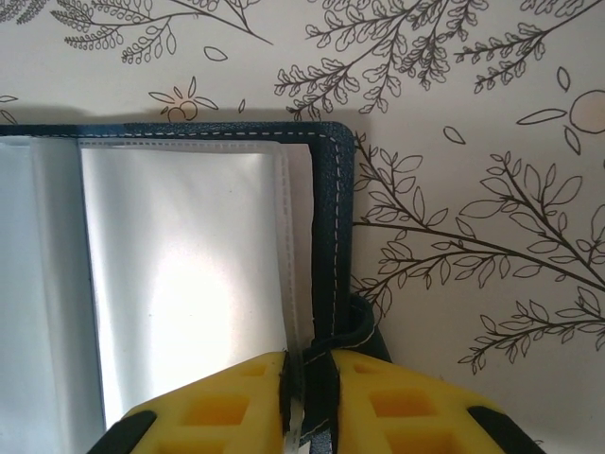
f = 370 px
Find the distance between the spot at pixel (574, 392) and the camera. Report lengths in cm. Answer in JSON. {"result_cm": 8.6}
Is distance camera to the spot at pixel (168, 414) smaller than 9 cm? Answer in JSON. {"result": true}
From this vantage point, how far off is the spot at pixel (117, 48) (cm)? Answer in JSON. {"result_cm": 9.7}
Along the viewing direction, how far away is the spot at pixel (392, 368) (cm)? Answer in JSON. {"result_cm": 7.9}
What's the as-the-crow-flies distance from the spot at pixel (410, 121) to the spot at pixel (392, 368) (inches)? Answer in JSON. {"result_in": 2.2}
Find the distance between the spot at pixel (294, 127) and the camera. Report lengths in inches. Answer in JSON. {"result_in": 3.3}
